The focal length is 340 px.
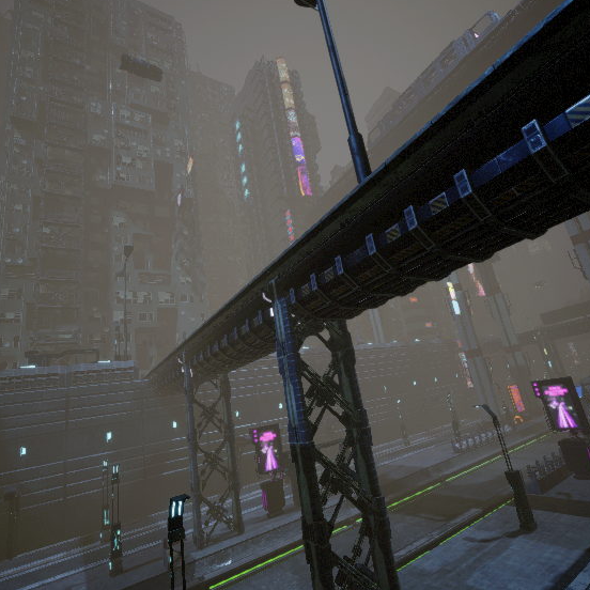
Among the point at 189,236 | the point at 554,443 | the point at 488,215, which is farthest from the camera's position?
the point at 189,236

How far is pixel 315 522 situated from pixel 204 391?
2835cm

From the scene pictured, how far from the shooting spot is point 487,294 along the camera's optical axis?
53053 mm

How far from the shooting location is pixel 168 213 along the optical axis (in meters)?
57.6

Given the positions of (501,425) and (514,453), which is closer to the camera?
(514,453)

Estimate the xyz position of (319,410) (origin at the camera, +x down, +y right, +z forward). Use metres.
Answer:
(14.71, 3.12, 42.94)

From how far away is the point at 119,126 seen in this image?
55.8 meters

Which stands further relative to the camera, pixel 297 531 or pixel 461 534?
pixel 297 531

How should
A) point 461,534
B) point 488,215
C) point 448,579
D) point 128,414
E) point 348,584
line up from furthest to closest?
point 128,414
point 461,534
point 448,579
point 348,584
point 488,215

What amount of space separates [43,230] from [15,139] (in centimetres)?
1386

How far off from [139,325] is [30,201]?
21632 mm

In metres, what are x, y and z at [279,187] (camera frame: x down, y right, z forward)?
(-21.42, -2.96, 68.92)

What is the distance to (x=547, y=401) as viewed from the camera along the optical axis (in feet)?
72.7

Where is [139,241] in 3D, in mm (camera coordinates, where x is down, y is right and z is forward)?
(-8456, -24435, 54908)

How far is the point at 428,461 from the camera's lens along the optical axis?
32.1 m

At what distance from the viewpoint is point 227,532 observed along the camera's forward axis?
73.4 ft

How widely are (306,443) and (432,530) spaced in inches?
575

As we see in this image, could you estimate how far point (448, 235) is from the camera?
7645 mm

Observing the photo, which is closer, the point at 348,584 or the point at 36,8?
the point at 348,584

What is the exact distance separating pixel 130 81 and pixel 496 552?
80808mm

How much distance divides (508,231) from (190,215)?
58.2 metres

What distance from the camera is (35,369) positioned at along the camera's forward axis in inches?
1210

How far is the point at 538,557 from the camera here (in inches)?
515
